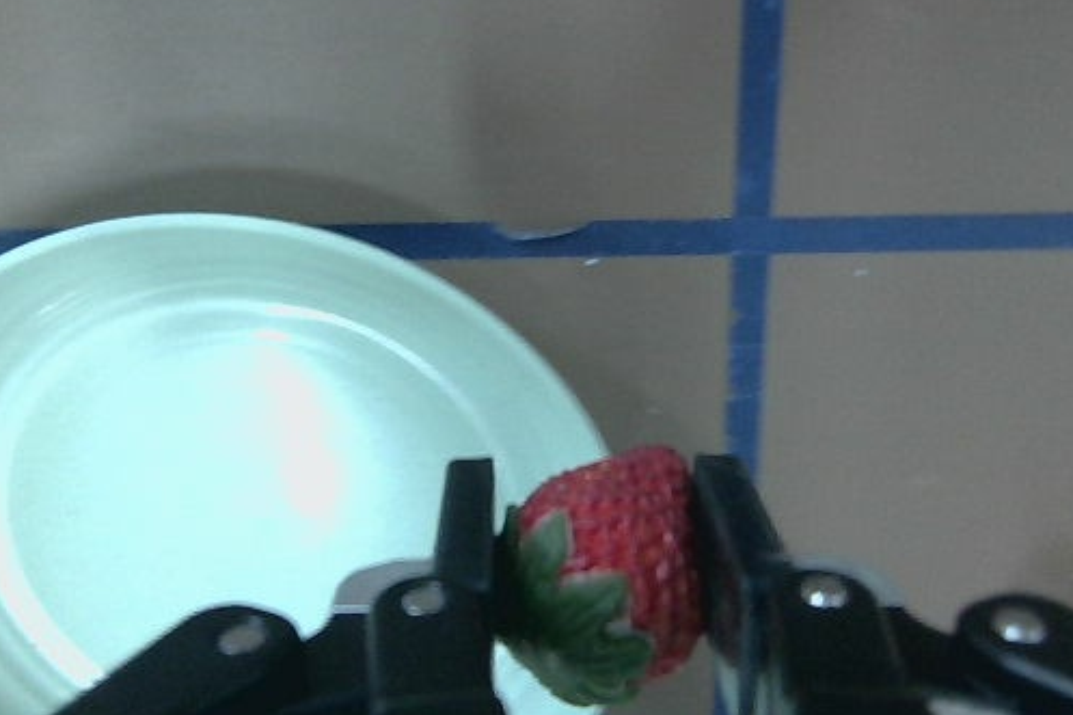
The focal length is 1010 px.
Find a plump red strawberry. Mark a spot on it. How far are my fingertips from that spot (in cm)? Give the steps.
Where the fingertips would meet: pixel (597, 518), depth ≈ 15.9 cm
Plump red strawberry: pixel (601, 612), depth ≈ 13.0 cm
Ahead = object depth − fingertip depth = 13.0 − 15.9 = -2.9 cm
Right of the fingertips ≈ -0.2 cm
Down from the fingertips ≈ 0.5 cm
Total distance = √(ahead² + right² + down²) = √((-2.9)² + (-0.2)² + 0.5²) = 2.9 cm
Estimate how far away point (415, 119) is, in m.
0.242
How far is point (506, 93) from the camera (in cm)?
24.1
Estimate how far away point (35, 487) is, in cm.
26.5
